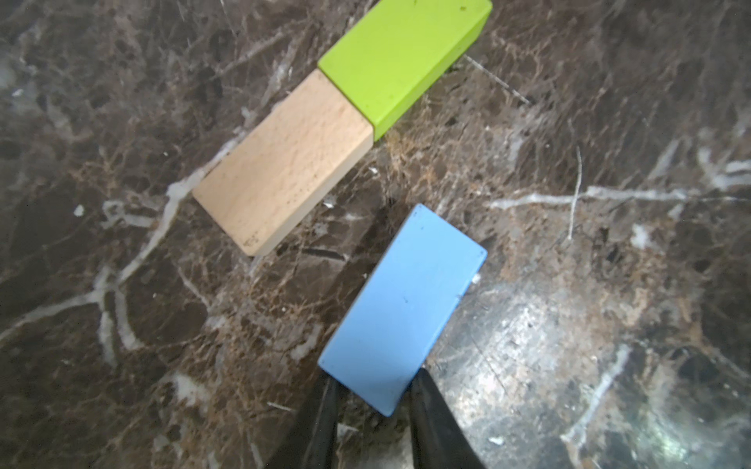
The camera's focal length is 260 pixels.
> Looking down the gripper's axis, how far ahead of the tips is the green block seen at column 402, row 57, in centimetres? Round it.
5 cm
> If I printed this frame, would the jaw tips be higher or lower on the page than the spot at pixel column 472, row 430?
higher
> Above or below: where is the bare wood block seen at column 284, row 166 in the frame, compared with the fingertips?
above
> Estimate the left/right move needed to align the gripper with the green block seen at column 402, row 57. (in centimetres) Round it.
1 cm right
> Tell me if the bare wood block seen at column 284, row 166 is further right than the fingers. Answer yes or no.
no
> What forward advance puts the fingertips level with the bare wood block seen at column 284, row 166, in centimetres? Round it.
3 cm
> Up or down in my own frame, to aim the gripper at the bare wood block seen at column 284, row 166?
up
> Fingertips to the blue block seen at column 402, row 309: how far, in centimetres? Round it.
3 cm
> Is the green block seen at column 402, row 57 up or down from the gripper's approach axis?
up
